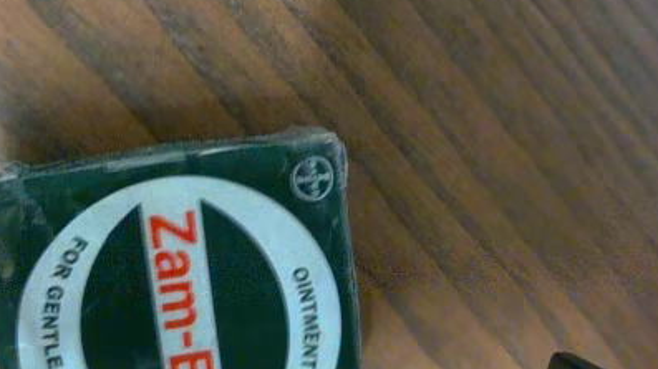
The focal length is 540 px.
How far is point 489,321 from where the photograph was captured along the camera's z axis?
135 millimetres

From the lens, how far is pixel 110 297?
81 mm

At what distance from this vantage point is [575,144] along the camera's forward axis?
0.454ft

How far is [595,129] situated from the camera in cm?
14.0

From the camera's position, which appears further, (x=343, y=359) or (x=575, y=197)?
(x=575, y=197)

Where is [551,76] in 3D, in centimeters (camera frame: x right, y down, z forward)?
(5.1, -2.5, 13.5)

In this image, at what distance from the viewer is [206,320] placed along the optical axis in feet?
0.281

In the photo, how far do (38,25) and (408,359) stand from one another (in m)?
0.109

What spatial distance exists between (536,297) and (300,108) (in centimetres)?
7.5

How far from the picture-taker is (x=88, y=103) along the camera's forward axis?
0.337 feet

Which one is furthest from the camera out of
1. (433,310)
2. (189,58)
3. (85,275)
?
(433,310)

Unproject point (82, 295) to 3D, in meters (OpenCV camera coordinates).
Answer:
(-0.039, 0.017, 0.079)

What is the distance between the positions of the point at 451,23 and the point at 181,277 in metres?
0.083

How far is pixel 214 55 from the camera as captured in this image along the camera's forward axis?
11.0cm

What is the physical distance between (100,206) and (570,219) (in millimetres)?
111

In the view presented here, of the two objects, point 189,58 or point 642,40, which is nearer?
point 189,58

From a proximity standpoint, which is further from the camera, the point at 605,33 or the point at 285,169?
the point at 605,33

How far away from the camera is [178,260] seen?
3.30 inches

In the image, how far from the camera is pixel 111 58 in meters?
0.104

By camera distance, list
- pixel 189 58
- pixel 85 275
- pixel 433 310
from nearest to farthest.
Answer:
1. pixel 85 275
2. pixel 189 58
3. pixel 433 310

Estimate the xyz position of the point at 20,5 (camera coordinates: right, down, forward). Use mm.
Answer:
(-59, -35, 98)

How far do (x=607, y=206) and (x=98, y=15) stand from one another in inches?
4.97
